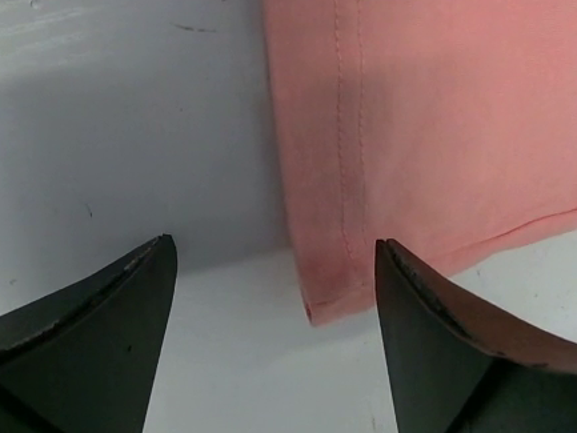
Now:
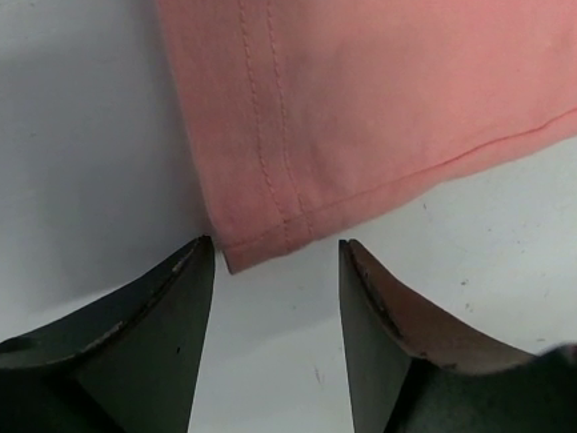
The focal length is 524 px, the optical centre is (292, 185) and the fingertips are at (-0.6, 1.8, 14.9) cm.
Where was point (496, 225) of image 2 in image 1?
[542, 291]
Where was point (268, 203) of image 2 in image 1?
[348, 267]
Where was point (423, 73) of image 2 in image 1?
[482, 161]
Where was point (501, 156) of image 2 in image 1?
[548, 230]
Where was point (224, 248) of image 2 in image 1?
[307, 302]
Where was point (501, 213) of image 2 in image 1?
[547, 281]
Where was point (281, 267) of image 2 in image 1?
[353, 322]
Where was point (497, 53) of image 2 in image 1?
[546, 145]
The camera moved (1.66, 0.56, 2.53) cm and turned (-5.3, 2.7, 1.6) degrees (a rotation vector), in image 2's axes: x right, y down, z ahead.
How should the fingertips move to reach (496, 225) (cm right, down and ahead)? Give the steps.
In image 1: (542, 291)
Lens distortion: small, but the shift is too small to rely on once the turn is undone
Depth by eye ≈ 19.0 cm
Right of the camera = (x - centre x) × depth / focal length = (496 - 292) × 19.0 / 524 = 7.4 cm
Down from the camera = (y - centre y) × depth / focal length = (225 - 185) × 19.0 / 524 = 1.5 cm
From the fingertips = (right, down, depth) - fingertips = (7.4, 1.5, 19.0) - (-0.6, 1.8, 14.9) = (8.0, -0.3, 4.1) cm
Between the fingers? no
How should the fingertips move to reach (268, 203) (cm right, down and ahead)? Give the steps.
In image 1: (348, 267)
Lens distortion: small
Without the rotation = (348, 267) rotated by (5.3, -2.7, -1.6) degrees = (324, 216)
Disparity in x = 324 - 268 = 56 px
Pixels from centre = 324 - 292 = 32 px
Depth = (focal length × move right - pixels from centre × move ahead) / disparity = (524 × 1.66 - 32 × 2.53) / 56 = (869.84 - 80.96) / 56 = 788.88 / 56 = 14.1 cm
Right of the camera = (x - centre x) × depth / focal length = (268 - 292) × 14.1 / 524 = -0.6 cm
Down from the camera = (y - centre y) × depth / focal length = (203 - 185) × 14.1 / 524 = 0.5 cm
From the fingertips = (right, down, depth) - fingertips = (-0.6, 0.5, 14.1) - (-0.6, 1.8, 14.9) = (0.0, -1.3, -0.8) cm
Between the fingers? maybe
